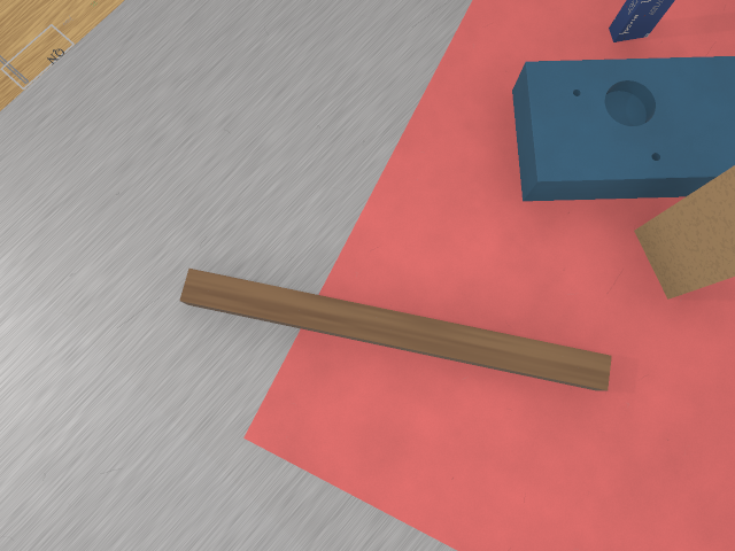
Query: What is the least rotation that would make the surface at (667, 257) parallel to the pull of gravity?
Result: 0°
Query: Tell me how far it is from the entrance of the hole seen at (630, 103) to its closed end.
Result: 0.5 in
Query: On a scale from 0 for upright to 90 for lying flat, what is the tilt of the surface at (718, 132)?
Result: 90°
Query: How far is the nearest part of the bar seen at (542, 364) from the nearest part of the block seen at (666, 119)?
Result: 3.7 in
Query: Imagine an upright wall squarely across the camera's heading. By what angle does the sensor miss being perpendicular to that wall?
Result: 13°
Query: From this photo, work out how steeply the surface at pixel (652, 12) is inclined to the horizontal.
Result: 90°
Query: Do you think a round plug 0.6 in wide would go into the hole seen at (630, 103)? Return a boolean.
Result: true
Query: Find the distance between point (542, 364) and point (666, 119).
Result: 6.8 in
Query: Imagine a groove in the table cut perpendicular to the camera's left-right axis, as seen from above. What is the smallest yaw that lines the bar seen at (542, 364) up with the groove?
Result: 78°
